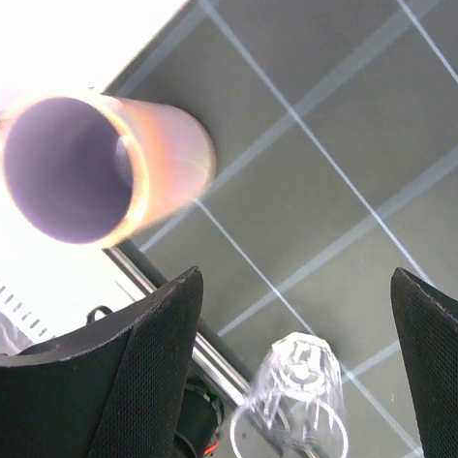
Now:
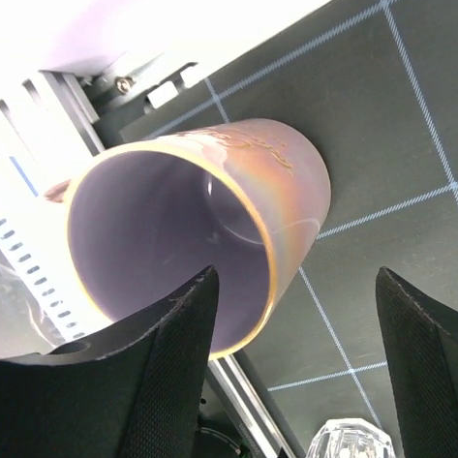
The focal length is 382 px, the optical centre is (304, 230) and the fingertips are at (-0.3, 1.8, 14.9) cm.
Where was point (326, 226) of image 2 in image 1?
[218, 176]
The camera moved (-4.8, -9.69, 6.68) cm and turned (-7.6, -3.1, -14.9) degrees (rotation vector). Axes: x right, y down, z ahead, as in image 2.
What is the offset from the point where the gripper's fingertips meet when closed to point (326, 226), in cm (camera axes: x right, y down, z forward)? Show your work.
In image 1: (218, 176)
Lens distortion: small
Without the rotation = (218, 176) rotated by (7.6, 3.1, 14.9) degrees = (261, 106)
Disparity in y = 106 - 226 = -120 px
Pixels from centre = 106 - 230 = -124 px
Depth = (focal length * move down - pixels from centre * move ahead) / disparity = (382 * (-9.69) - (-124) * 6.68) / (-120) = (-3701.58 - (-828.32)) / (-120) = -2873.26 / (-120) = 23.9 cm
Right of the camera = (x - centre x) * depth / focal length = (326 - 304) * 23.9 / 382 = 1.4 cm
Down from the camera = (y - centre y) * depth / focal length = (226 - 230) * 23.9 / 382 = -0.3 cm
Offset = (right, down, depth) - fingertips = (1.4, -0.3, 23.9) - (-0.3, 1.8, 14.9) = (1.7, -2.1, 9.0) cm
Is that point where the fingertips would close? no
